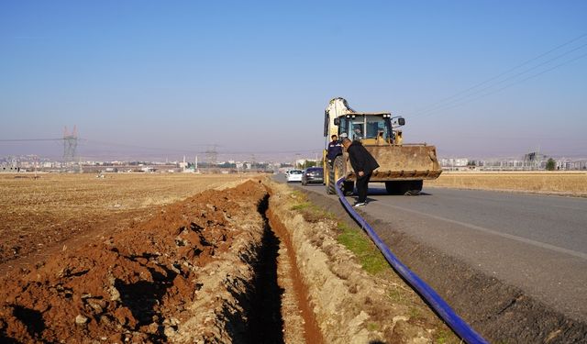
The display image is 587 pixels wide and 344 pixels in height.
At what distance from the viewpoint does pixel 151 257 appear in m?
7.63

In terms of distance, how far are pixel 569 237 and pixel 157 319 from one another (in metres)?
6.69

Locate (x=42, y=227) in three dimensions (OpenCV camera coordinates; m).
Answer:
(-6.94, 1.55, 14.05)

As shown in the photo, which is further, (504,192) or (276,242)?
(504,192)

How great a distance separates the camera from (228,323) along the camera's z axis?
6.04 meters

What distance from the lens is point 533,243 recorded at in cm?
779

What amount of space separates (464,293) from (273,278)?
529cm

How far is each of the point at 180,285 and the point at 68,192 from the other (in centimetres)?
2978

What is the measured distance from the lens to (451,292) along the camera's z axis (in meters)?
5.85

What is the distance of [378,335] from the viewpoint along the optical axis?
530 centimetres

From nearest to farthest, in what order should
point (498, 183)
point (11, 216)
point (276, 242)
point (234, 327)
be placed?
point (234, 327), point (276, 242), point (11, 216), point (498, 183)

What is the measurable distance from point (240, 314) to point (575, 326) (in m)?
3.99

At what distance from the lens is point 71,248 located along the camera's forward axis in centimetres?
1076

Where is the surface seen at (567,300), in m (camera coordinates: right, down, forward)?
(2.58, 1.21, 4.79)

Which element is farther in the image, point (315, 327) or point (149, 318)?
point (315, 327)

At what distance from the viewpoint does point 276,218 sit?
18.0 meters

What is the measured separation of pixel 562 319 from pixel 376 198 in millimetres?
12981

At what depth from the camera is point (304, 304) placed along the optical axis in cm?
843

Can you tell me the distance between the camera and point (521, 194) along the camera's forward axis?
2017 cm

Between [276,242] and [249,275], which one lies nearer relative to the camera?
[249,275]

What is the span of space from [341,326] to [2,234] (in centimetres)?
1008

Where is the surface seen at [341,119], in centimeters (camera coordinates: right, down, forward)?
(183, -199, 1928)

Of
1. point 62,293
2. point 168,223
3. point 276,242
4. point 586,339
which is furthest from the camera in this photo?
point 276,242
